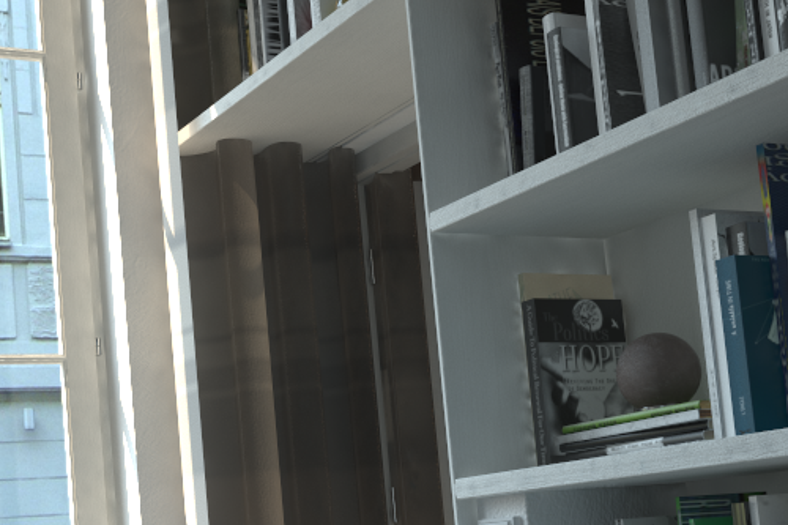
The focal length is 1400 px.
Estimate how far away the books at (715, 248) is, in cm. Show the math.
Opposite edges: (714, 211), (735, 435)
Real span ≈ 26.8 cm
Apparent span = sqrt((735 - 714)^2 + (435 - 211)^2) = 225 px
Distance = focal length * real span / apparent span = 1400 * 26.8 / 225 = 166.8 cm
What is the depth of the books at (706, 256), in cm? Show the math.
Opposite edges: (725, 210), (725, 436)
Real span ≈ 27.1 cm
Apparent span = 436 - 210 = 226 px
Distance = focal length * real span / apparent span = 1400 * 27.1 / 226 = 167.9 cm
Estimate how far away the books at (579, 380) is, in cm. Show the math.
Opposite edges: (569, 296), (583, 454)
Real span ≈ 22.3 cm
Apparent span = sqrt((583 - 569)^2 + (454 - 296)^2) = 159 px
Distance = focal length * real span / apparent span = 1400 * 22.3 / 159 = 196.4 cm
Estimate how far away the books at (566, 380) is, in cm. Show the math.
Opposite edges: (549, 273), (568, 458)
Real span ≈ 26.4 cm
Apparent span = sqrt((568 - 549)^2 + (458 - 273)^2) = 186 px
Distance = focal length * real span / apparent span = 1400 * 26.4 / 186 = 198.7 cm
